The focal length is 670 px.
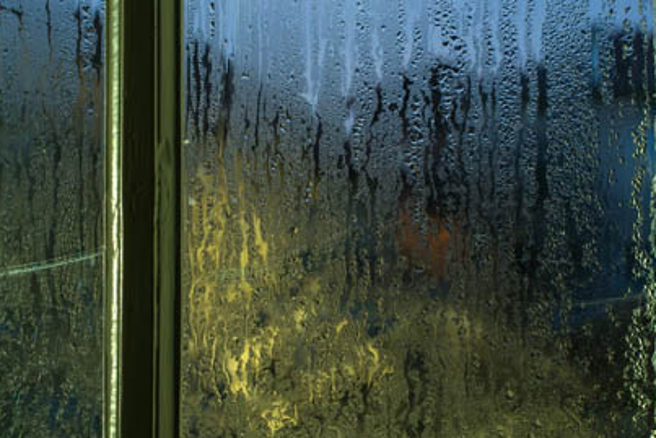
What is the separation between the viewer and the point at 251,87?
32.4 inches

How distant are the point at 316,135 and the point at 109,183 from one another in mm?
256

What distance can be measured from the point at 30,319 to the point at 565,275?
66 cm

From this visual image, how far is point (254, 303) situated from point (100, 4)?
418mm

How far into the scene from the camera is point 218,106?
820mm

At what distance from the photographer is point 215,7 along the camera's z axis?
0.82 metres

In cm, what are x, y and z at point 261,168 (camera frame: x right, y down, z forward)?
(-8, -6, 82)

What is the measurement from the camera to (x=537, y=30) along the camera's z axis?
2.79ft

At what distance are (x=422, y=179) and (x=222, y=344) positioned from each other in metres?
0.32

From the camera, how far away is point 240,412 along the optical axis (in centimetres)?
81

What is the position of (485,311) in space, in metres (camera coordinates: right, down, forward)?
(0.19, 0.11, 0.83)

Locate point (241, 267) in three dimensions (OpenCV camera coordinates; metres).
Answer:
(-0.11, 0.06, 0.81)

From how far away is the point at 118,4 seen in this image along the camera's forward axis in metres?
0.78

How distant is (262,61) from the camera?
0.83m

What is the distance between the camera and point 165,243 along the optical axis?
77cm

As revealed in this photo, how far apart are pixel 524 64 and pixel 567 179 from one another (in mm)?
152

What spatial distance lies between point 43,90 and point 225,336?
378 millimetres

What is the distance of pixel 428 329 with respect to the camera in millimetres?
825
